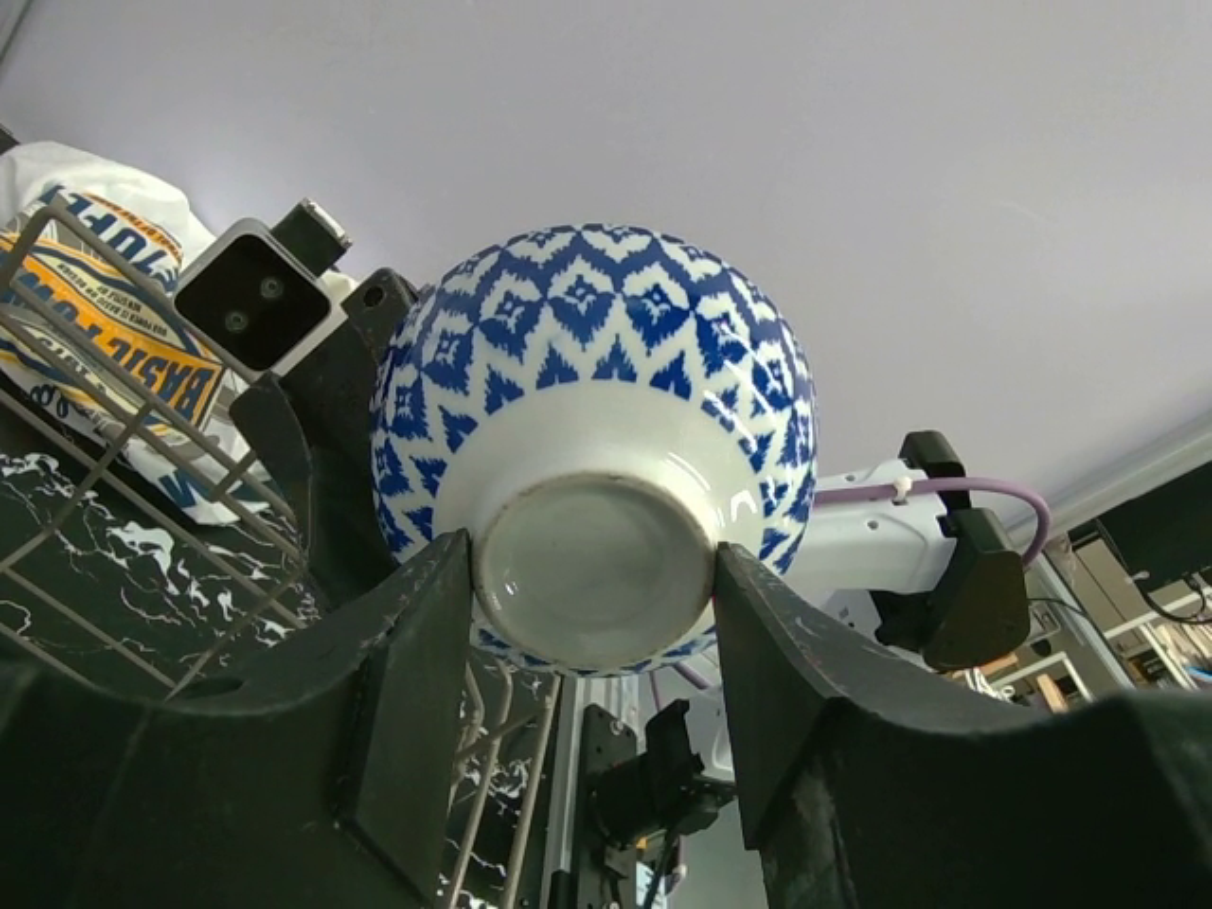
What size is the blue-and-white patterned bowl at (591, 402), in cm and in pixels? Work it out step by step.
Real size ~ 9.1 cm
Edge pixels: (594, 226), (594, 675)
Size in the image = 675 - 226 = 449 px
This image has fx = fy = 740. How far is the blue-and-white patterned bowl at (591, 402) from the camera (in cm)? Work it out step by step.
Distance = focal length * real size / size in the image = 740 * 9.1 / 449 = 15.0 cm
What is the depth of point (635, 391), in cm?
13.8
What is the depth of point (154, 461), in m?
0.49
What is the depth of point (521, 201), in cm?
66.7
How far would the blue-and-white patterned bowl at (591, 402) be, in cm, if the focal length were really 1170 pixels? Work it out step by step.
Distance = focal length * real size / size in the image = 1170 * 9.1 / 449 = 23.7 cm
